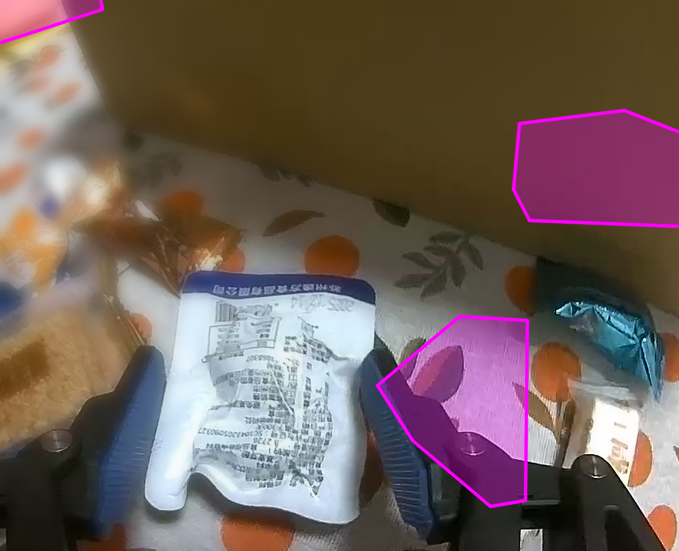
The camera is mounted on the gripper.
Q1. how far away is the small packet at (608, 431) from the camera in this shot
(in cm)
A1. 11.1 cm

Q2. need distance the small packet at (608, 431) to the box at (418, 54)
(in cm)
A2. 12.4 cm

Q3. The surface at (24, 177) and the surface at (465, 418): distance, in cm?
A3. 23.8 cm

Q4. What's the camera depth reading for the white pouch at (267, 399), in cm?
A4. 11.8 cm

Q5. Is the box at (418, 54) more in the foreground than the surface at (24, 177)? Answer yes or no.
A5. yes

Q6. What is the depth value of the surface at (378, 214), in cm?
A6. 17.4 cm

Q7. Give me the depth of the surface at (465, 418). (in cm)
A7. 13.0 cm

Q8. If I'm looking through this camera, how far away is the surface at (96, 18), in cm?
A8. 14.5 cm

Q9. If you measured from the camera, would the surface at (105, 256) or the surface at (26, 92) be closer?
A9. the surface at (105, 256)

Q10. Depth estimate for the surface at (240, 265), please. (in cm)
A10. 16.0 cm

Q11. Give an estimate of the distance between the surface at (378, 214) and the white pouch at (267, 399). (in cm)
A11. 8.8 cm

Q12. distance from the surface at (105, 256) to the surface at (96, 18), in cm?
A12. 10.5 cm

